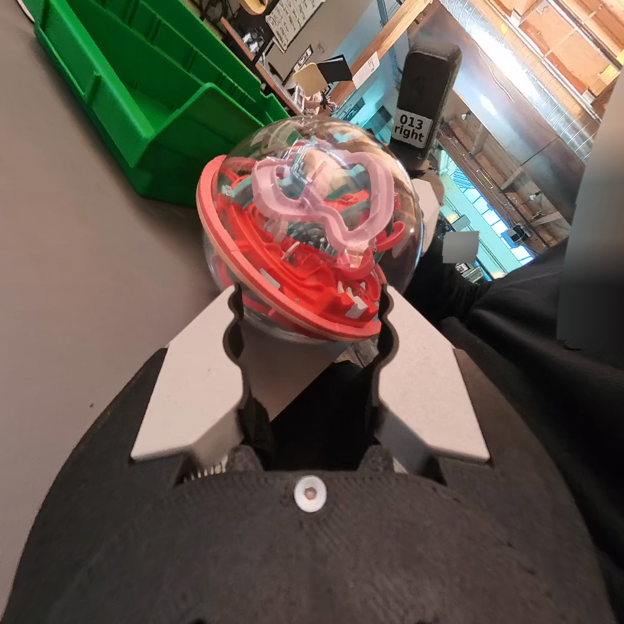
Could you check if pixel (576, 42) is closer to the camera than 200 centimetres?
No
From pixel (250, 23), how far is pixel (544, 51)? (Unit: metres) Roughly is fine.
3.43 metres
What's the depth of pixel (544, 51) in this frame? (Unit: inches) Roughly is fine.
121 inches
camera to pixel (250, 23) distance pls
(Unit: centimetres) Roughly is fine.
218 centimetres
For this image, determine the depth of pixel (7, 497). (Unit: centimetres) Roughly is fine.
8 centimetres
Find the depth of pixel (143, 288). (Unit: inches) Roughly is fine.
6 inches
